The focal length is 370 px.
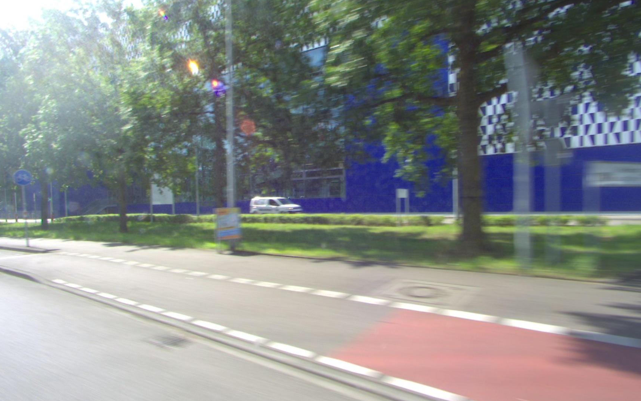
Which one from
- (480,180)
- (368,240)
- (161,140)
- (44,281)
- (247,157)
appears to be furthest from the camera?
(247,157)

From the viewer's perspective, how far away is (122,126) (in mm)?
15403

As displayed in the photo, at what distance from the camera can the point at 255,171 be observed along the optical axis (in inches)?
843

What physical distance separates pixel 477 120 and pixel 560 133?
81.4 inches

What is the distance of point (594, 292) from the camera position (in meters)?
5.50

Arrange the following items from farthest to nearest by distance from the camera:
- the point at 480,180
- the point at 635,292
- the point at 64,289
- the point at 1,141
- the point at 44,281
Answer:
the point at 1,141 → the point at 480,180 → the point at 44,281 → the point at 64,289 → the point at 635,292

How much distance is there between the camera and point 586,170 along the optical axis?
27.6 meters

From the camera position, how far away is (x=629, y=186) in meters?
7.28

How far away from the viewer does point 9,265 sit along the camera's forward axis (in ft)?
31.2

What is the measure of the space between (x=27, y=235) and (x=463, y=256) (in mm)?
21616

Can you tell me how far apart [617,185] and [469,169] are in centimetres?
288

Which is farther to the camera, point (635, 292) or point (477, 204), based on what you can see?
point (477, 204)

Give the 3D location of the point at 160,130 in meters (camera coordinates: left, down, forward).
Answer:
(6.48, -2.74, 14.86)

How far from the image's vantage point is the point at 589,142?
2739 cm

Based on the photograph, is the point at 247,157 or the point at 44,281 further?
the point at 247,157

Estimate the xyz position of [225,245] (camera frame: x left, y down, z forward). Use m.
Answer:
(2.99, 1.37, 11.54)

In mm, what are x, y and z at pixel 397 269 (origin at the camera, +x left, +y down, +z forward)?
(-1566, 1349, 7472)

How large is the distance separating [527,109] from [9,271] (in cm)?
1209

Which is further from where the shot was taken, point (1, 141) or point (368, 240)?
point (1, 141)

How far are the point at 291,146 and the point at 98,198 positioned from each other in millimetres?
54041

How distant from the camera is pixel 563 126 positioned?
730 cm

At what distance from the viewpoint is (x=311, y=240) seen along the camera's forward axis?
1484 cm

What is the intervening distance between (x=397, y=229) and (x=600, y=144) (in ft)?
63.6
